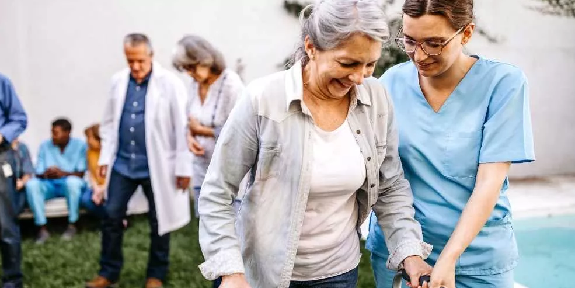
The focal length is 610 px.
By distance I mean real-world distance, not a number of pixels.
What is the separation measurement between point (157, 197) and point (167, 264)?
1.78 ft

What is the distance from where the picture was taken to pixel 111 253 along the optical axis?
166 inches

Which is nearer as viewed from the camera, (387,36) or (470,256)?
(387,36)

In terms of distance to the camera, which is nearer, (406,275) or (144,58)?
(406,275)

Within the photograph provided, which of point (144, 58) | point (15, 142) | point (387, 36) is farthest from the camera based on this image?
point (15, 142)

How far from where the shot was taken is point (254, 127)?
1724 mm

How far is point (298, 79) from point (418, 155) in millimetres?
510

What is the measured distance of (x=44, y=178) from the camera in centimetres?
598

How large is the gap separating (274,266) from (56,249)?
3.97 m

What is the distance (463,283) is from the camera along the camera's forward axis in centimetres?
203

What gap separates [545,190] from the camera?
7174 mm

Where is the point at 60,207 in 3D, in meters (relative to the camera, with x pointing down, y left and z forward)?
(0.62, 2.22, 5.98)

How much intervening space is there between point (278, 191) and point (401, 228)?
41 centimetres

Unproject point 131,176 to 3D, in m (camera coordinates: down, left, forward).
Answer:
(0.21, 1.04, 4.11)

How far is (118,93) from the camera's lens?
4.14m

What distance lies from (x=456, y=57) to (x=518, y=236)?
4.39m

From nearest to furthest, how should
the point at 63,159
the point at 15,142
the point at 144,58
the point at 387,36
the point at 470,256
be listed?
1. the point at 387,36
2. the point at 470,256
3. the point at 144,58
4. the point at 15,142
5. the point at 63,159

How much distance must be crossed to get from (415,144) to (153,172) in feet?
8.13

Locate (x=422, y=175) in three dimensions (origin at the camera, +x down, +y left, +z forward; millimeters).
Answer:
(104, -443, 2014)

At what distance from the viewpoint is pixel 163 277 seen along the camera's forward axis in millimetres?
4337

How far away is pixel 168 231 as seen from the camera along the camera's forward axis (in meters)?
4.23

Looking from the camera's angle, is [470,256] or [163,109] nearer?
[470,256]

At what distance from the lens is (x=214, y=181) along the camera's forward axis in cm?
173
